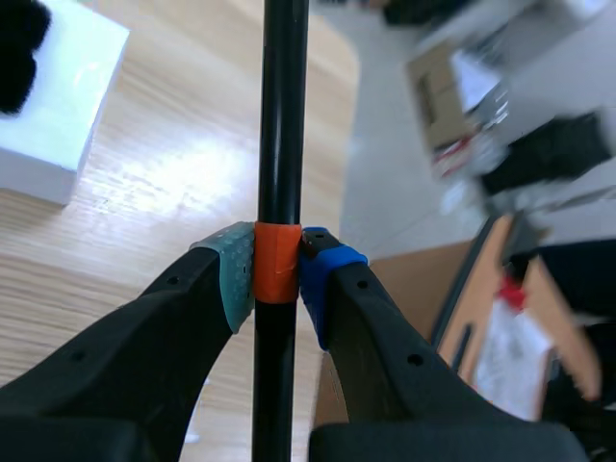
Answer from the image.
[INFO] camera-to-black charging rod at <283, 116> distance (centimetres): 10.8
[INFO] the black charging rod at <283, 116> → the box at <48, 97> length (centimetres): 18.4
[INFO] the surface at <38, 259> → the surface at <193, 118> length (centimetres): 18.0
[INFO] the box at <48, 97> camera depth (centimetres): 21.4
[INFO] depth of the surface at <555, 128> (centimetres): 185.8
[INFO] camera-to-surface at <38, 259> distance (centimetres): 26.4
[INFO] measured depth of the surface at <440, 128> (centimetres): 200.3
